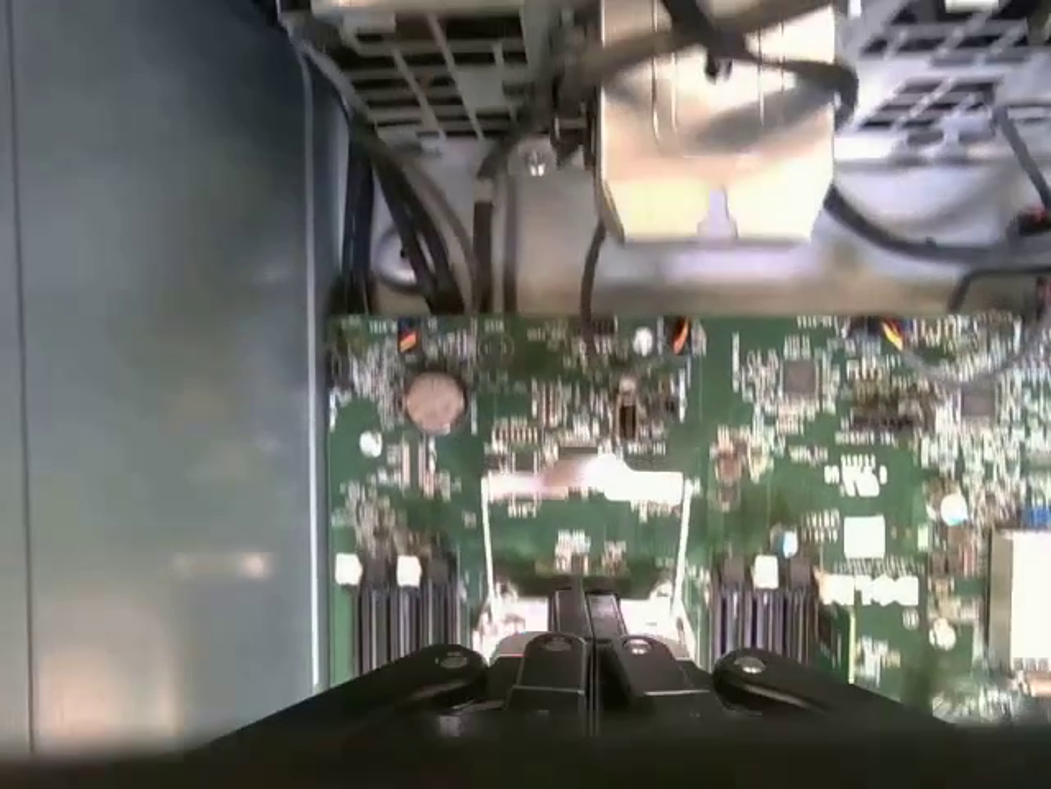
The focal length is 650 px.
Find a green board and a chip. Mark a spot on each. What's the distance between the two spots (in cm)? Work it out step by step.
Green board: pixel (662, 456), depth ~ 22.1 cm
Chip: pixel (800, 370), depth ~ 21.6 cm
Offset across the image ~ 5.4 cm
Depth offset = 22.1 - 21.6 = 0.5 cm
Total distance = sqrt(offset across the image**2 + depth offset**2) = sqrt(5.4**2 + 0.5**2) = 5.4 cm
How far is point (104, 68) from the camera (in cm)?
11.4
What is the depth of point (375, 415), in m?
0.23
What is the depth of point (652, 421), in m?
0.22
